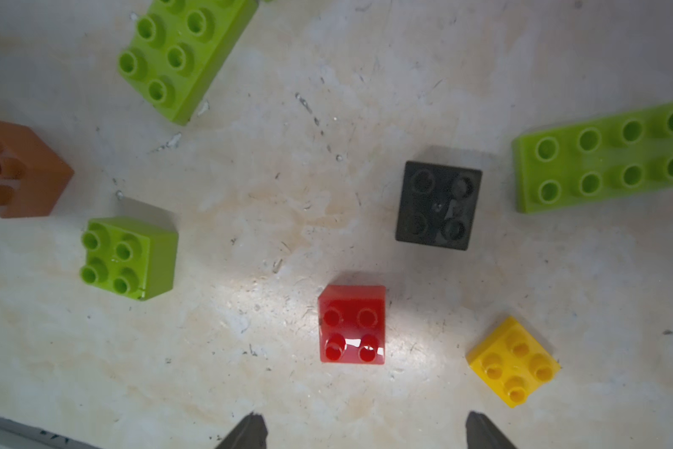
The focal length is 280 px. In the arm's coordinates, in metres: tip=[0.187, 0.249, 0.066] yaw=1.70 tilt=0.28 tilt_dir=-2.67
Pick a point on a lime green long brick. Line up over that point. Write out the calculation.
Lime green long brick: at (615, 155)
Where the gripper would land: (376, 359)
Offset right in the image ≈ 0.098 m
Offset up in the image ≈ 0.085 m
Image right, in the arm's axes = (cos(yaw), sin(yaw)) = (cos(1.70), sin(1.70)) = (-0.129, 0.992)
Image up, in the arm's axes = (-sin(yaw), cos(yaw)) = (-0.992, -0.129)
Move = offset right × image right + offset up × image up = 0.098 × (-0.129, 0.992) + 0.085 × (-0.992, -0.129) = (-0.097, 0.086) m
Goal = tip + move = (0.187, 0.249) + (-0.097, 0.086) = (0.090, 0.335) m
Distance to move = √((-0.097)² + 0.086²) = 0.130 m
Lined up already (within 0.02 m)? 0.130 ≥ 0.02, so no
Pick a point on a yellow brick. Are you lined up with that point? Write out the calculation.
Yellow brick: at (511, 362)
Where the gripper would land: (376, 359)
Offset right in the image ≈ 0.066 m
Offset up in the image ≈ -0.006 m
Image right, in the arm's axes = (cos(yaw), sin(yaw)) = (cos(1.70), sin(1.70)) = (-0.129, 0.992)
Image up, in the arm's axes = (-sin(yaw), cos(yaw)) = (-0.992, -0.129)
Move = offset right × image right + offset up × image up = 0.066 × (-0.129, 0.992) + (-0.006) × (-0.992, -0.129) = (-0.003, 0.066) m
Goal = tip + move = (0.187, 0.249) + (-0.003, 0.066) = (0.184, 0.315) m
Distance to move = √((-0.003)² + 0.066²) = 0.066 m
Lined up (within 0.02 m)? 0.066 ≥ 0.02, so no
